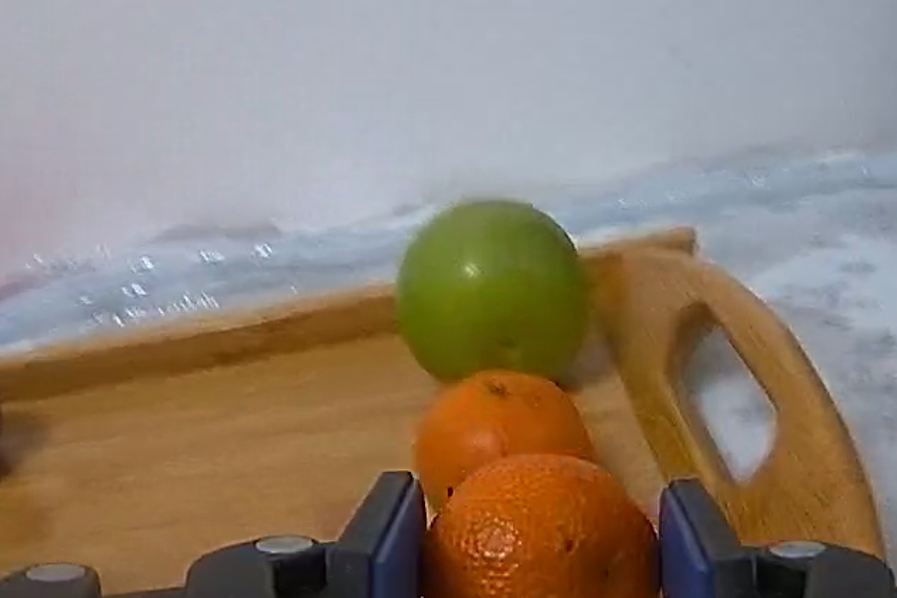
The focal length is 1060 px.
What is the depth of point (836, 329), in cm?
34.7
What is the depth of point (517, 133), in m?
0.725
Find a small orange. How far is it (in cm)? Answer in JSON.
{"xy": [536, 563], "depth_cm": 12.5}
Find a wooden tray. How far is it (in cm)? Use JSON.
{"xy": [158, 448], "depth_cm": 31.7}
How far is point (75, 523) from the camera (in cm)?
27.9
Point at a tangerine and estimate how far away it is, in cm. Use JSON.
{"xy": [488, 415], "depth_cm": 24.0}
